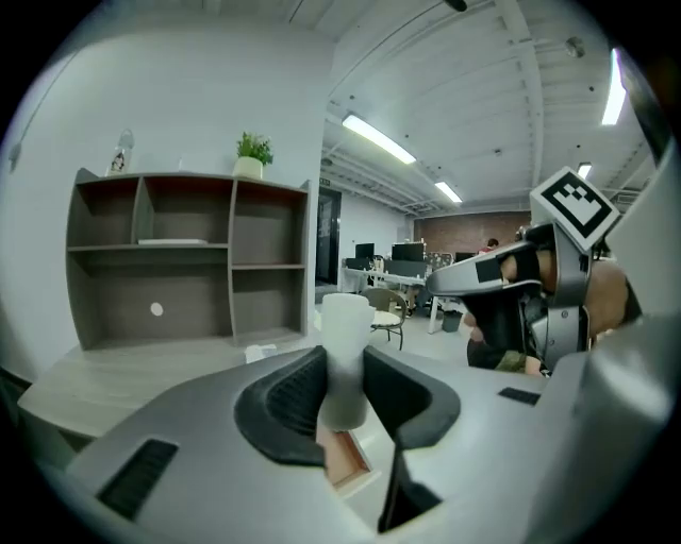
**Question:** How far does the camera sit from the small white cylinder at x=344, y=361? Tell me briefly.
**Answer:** Its depth is about 0.10 metres.

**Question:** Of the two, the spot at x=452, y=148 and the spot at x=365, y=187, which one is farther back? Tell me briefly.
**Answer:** The spot at x=365, y=187 is deeper.

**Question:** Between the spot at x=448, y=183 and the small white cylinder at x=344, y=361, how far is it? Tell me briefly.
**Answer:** Estimated: 4.17 metres.

